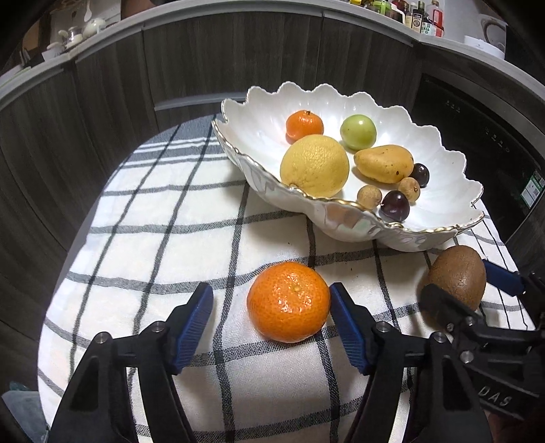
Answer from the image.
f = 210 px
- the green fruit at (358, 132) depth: 217 millimeters.
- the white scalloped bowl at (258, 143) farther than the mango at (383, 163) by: 34 millimeters.
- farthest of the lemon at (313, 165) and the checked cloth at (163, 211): The checked cloth.
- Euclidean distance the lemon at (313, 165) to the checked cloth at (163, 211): 137 millimeters.
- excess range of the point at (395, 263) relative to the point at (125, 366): 96 millimeters.
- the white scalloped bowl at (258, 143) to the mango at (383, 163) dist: 133 millimeters.
